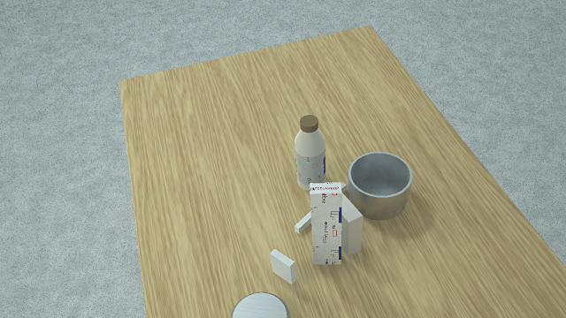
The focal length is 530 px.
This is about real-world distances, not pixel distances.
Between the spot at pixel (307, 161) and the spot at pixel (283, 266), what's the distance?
19.2 centimeters
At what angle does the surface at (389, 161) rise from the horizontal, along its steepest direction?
89°
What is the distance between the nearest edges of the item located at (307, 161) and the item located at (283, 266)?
16.7 centimeters
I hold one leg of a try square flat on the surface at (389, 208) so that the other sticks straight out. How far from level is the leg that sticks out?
3°
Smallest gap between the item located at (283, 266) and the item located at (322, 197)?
3.8 centimeters
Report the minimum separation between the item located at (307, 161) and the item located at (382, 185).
4.6 centimeters
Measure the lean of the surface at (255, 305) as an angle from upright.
90°
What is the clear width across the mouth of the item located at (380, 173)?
9.8 centimeters
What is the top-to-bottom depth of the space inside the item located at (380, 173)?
5.8 centimeters
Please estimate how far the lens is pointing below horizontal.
45°
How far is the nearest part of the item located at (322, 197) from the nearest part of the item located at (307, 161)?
13.5 centimeters
